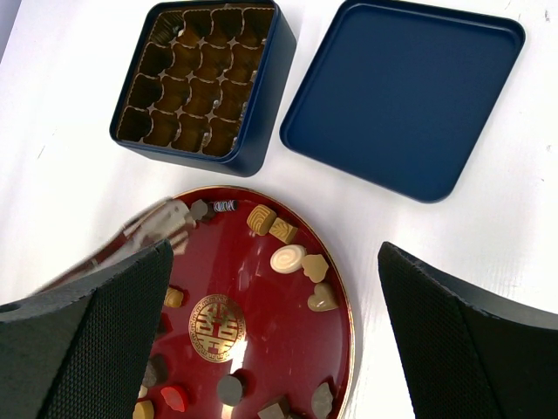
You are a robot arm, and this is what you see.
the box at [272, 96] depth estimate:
372 millimetres
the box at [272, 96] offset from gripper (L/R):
Left 7 millimetres
